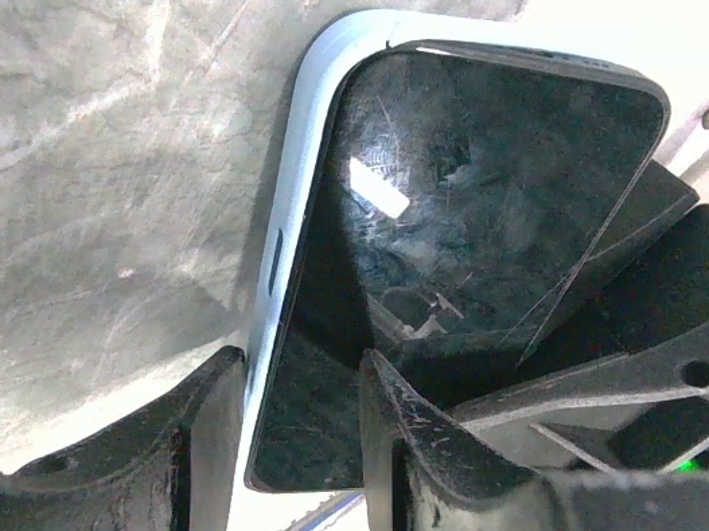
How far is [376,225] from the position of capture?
0.125 meters

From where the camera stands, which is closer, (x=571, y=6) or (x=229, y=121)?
(x=229, y=121)

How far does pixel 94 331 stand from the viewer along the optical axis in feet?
0.373

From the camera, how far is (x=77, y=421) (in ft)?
0.430

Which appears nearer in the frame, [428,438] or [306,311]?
[428,438]

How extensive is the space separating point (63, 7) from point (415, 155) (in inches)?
2.67

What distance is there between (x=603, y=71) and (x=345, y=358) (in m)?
0.086

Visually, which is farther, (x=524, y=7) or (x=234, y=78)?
(x=524, y=7)

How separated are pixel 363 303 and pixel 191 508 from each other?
2.53 inches

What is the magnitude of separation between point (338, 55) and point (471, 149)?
1.35 inches

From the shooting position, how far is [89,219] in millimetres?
93

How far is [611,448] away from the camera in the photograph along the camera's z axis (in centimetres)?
17.5

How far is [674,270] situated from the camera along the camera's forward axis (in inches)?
7.41

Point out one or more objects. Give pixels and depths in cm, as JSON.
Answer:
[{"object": "phone", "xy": [482, 192], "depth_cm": 12.7}]

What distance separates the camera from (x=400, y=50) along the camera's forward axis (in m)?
0.103

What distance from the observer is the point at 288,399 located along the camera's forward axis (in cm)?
15.1

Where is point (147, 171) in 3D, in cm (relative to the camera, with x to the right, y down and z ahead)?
(-3.5, -1.6, 9.6)

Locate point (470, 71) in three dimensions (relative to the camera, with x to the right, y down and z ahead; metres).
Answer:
(0.021, -0.035, 0.108)
